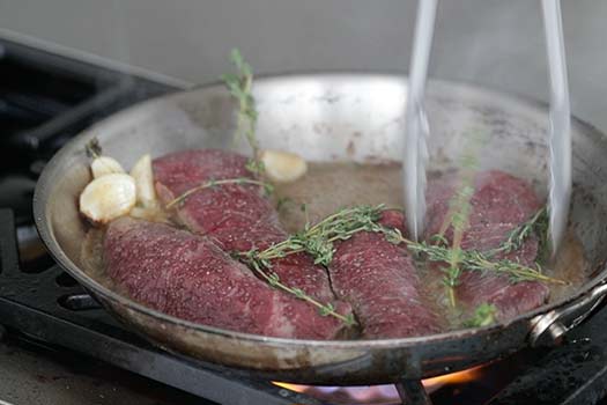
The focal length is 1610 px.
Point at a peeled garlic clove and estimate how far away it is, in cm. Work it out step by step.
Location: (108, 198)
Opposite edges: (81, 212), (134, 183)
Size in the image = sqrt((134 - 81)**2 + (212 - 183)**2) = 60 px
True size ~ 3.0 cm
Distance = focal length * true size / size in the image = 1610 * 3.0 / 60 = 80.5 cm
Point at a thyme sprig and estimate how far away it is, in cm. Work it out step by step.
Location: (369, 222)
Opposite edges: (235, 252), (561, 282)
Size in the image = sqrt((561 - 235)**2 + (282 - 252)**2) = 327 px
True size ~ 15.0 cm
Distance = focal length * true size / size in the image = 1610 * 15.0 / 327 = 73.9 cm
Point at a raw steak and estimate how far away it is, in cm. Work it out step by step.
Location: (204, 282)
Opposite edges: (104, 241), (333, 338)
Size in the image = sqrt((333 - 104)**2 + (338 - 241)**2) = 249 px
True size ~ 11.1 cm
Distance = focal length * true size / size in the image = 1610 * 11.1 / 249 = 71.8 cm
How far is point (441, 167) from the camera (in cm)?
87.4
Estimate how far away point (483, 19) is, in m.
1.066
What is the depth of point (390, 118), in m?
0.884
